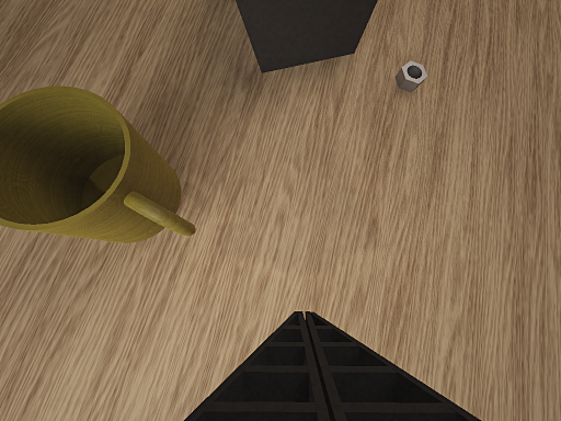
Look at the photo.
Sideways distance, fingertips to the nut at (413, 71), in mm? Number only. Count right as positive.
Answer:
+137
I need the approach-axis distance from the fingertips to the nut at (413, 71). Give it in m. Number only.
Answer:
0.164
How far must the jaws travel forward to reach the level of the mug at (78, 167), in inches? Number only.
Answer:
3.5
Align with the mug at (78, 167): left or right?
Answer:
left
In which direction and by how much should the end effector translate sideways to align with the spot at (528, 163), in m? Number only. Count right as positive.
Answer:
+0.259
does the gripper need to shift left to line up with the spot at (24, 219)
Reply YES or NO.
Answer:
YES
